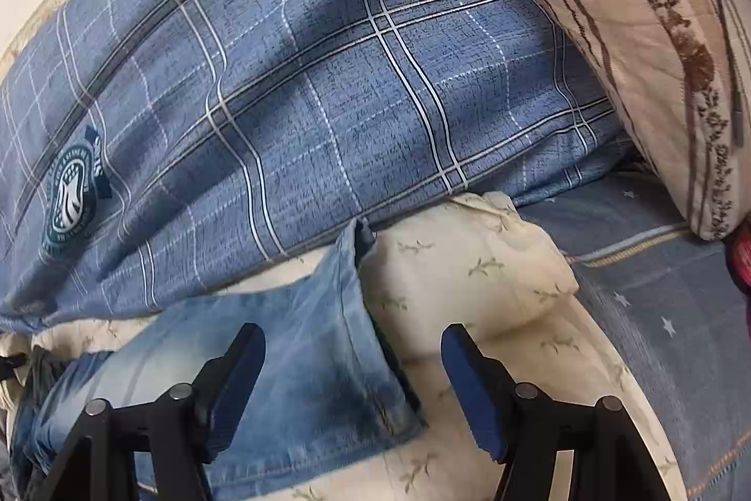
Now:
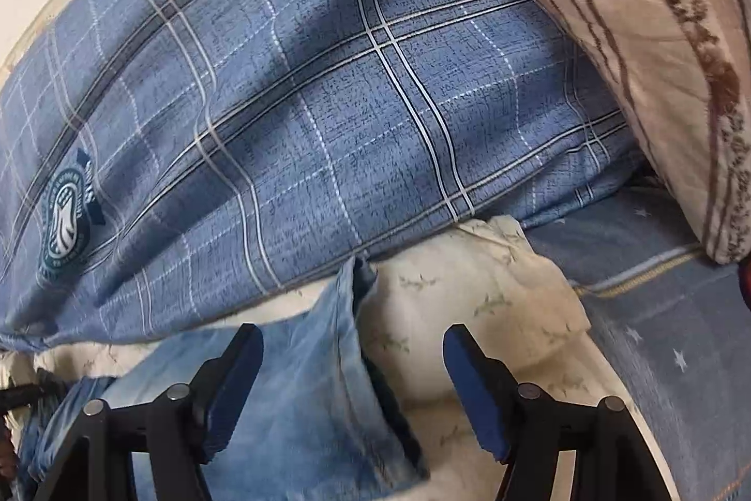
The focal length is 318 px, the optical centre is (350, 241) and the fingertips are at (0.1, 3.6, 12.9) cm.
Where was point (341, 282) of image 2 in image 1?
[343, 242]
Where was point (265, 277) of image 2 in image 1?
[268, 244]
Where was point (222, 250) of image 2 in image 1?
[227, 220]
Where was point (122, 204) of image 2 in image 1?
[130, 178]
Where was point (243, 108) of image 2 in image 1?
[253, 84]
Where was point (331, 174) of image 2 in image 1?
[334, 146]
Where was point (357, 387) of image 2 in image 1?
[360, 332]
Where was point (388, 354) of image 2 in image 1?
[386, 313]
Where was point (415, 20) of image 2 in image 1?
[414, 9]
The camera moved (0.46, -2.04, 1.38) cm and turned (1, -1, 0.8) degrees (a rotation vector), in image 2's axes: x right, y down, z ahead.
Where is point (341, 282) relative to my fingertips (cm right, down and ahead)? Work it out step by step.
Match in image 1: (343, 242)
Lens distortion: small
Corrected for the turn = (343, 242) rotated by (-1, 1, -0.8) degrees = (349, 248)
Parallax in y = 248 - 282 = -34 px
Pixels from centre = 248 - 241 = 7 px
Depth = (focal length * move down - pixels from centre * move ahead) / parallax = (318 * (-2.04) - 7 * 1.38) / (-34) = (-648.72 - 9.66) / (-34) = -658.38 / (-34) = 19.4 cm
Right of the camera = (x - centre x) * depth / focal length = (341 - 350) * 19.4 / 318 = -0.5 cm
Down from the camera = (y - centre y) * depth / focal length = (282 - 241) * 19.4 / 318 = 2.5 cm
From the fingertips = (right, down, depth) - fingertips = (-0.5, 2.5, 19.4) - (0.1, 3.6, 12.9) = (-0.6, -1.1, 6.5) cm
Between the fingers? no
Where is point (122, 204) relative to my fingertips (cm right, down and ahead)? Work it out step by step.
Match in image 1: (130, 178)
Lens distortion: too large to triangulate
Estimated depth ~ 25.2 cm
Right of the camera ~ -22.3 cm
Down from the camera ~ -3.6 cm
From the fingertips = (right, down, depth) - fingertips = (-22.3, -3.6, 25.2) - (0.1, 3.6, 12.9) = (-22.4, -7.2, 12.3) cm
Between the fingers? no
